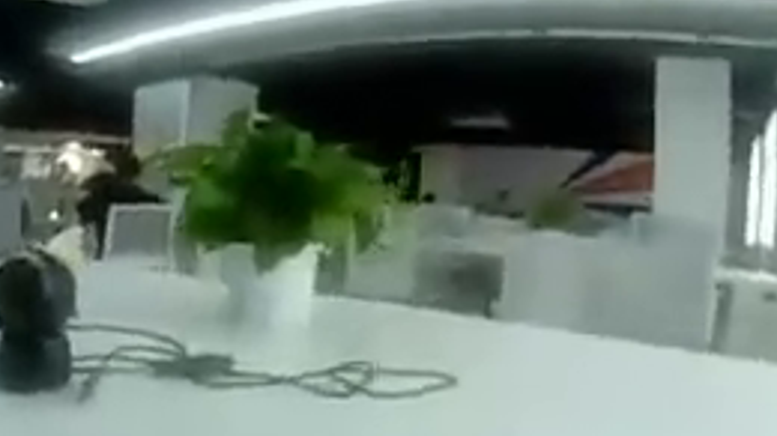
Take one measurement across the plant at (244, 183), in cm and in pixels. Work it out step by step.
Real span ≈ 35.0 cm
Edge pixels: (164, 154), (377, 233)
Span in the image = sqrt((377 - 164)^2 + (233 - 154)^2) = 227 px
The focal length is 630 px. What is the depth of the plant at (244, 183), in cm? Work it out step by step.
Depth = focal length * real span / span in the image = 630 * 35.0 / 227 = 97.1 cm
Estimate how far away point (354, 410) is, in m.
0.602
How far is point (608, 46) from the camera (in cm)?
431.6
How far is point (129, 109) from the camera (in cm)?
532.7
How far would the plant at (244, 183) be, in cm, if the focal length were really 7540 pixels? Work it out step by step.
Depth = focal length * real span / span in the image = 7540 * 35.0 / 227 = 1162.6 cm
